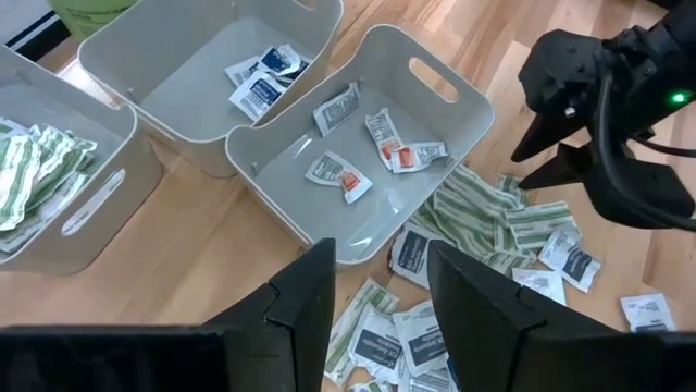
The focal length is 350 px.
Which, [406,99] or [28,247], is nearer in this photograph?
[28,247]

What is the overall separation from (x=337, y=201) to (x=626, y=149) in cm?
23.0

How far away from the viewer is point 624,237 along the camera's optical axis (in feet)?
1.179

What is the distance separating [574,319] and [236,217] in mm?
292

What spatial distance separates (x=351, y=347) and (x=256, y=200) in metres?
0.153

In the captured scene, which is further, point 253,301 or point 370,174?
point 370,174

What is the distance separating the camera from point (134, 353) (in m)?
0.035

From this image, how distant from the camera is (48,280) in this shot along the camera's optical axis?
277mm

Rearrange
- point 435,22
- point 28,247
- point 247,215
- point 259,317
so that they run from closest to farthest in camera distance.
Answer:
point 259,317
point 28,247
point 247,215
point 435,22

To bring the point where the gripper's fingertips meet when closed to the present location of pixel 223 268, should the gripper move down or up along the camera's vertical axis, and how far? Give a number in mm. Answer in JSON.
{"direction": "down", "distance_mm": 40}

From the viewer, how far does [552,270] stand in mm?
335

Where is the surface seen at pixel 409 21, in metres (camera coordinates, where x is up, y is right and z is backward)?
(0.219, 0.073, -0.433)

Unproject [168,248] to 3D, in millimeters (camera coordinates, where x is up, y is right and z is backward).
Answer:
(-43, -155, -298)

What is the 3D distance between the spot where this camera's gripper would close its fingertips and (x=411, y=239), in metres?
0.223

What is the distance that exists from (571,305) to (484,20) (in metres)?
0.355

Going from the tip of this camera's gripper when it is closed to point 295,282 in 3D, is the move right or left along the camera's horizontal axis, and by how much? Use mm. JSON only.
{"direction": "left", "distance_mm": 22}

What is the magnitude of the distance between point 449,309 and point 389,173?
26.6 centimetres

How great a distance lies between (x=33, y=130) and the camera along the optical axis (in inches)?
11.55

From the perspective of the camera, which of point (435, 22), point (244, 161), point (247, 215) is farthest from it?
point (435, 22)

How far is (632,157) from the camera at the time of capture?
0.839 ft

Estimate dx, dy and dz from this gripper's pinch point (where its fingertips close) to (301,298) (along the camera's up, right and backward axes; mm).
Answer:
(0, -19, 42)

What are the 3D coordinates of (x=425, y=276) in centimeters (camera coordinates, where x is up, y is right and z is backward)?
(-6.9, 6.8, -31.5)

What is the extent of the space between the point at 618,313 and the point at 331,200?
0.954ft

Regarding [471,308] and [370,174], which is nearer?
[471,308]

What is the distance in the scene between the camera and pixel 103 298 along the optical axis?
0.908ft

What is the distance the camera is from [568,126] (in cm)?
30.6

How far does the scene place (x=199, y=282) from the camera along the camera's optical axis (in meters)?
0.291
